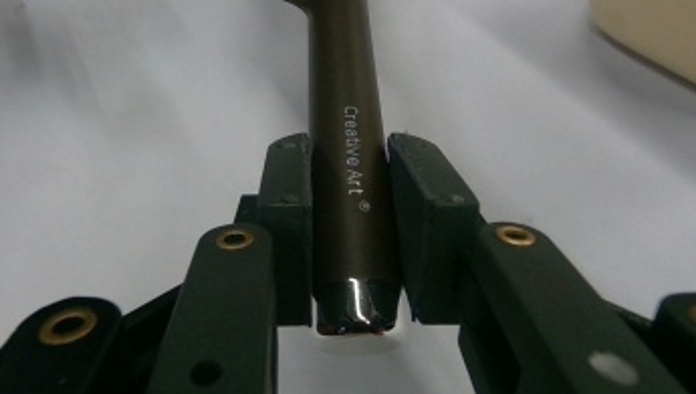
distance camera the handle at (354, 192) 8.1 cm
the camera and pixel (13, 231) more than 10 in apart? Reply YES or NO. NO
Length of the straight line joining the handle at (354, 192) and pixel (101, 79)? 16.7 cm
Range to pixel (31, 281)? 14.2 cm
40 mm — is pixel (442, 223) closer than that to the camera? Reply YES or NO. NO
